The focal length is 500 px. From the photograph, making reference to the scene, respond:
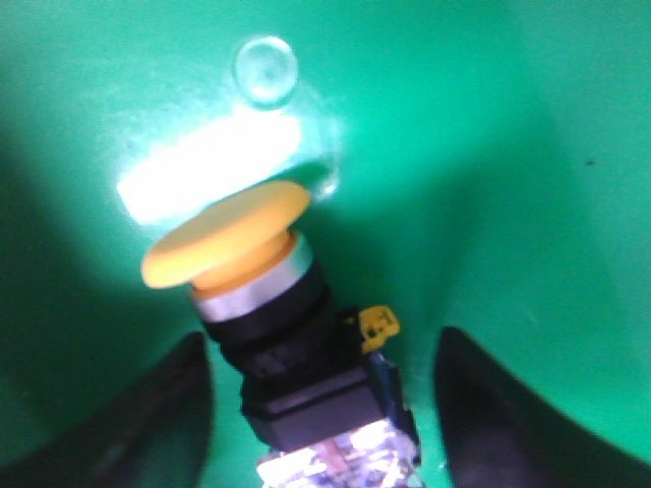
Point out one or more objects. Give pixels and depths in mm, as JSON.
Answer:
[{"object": "button", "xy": [276, 316], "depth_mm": 107}]

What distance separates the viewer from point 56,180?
13.1cm

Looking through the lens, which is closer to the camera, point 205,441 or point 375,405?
point 205,441

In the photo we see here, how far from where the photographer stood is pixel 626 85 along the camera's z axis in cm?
12.3

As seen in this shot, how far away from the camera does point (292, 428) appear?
10.7 centimetres

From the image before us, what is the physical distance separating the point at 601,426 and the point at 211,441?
0.126 metres

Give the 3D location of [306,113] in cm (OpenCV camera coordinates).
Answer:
(-0.4, -3.0, 12.6)

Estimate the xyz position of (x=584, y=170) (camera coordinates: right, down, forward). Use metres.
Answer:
(0.067, -0.016, 0.128)

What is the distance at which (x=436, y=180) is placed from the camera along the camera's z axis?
0.130 meters

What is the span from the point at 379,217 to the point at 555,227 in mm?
46

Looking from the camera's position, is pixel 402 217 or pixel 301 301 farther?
pixel 402 217

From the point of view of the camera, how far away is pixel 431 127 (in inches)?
4.98

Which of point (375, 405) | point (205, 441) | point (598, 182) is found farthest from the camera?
point (598, 182)

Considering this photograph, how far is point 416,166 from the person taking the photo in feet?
0.424

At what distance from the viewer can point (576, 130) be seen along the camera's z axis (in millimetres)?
126

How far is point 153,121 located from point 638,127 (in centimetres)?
12.1

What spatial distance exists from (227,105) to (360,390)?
0.075 meters

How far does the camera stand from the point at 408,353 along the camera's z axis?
0.099m
